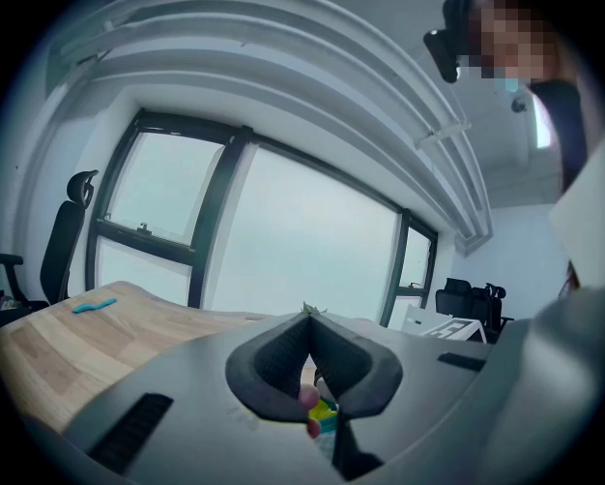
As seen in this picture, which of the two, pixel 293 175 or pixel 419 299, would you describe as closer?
pixel 293 175

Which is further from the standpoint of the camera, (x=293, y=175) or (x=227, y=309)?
(x=293, y=175)

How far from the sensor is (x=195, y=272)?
717mm

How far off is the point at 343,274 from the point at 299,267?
0.395 metres

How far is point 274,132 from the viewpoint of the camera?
0.827m

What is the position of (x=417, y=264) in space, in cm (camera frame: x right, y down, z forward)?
(144.8, 27.9, 153.9)

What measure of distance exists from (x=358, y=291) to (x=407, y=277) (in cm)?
75.0

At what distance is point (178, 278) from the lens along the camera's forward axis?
71.3cm

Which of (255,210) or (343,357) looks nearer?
(343,357)

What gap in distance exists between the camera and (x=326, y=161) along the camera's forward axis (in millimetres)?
1039

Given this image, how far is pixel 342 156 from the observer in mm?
922

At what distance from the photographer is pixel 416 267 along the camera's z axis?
1.521 m

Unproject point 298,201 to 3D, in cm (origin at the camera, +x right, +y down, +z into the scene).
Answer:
(-3.2, -29.5, 103.6)

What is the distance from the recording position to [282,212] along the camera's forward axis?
1.000 m

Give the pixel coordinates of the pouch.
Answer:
(323, 417)

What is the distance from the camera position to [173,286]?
2.300 feet

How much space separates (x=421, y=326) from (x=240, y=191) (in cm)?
166.8

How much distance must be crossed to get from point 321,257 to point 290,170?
687 mm
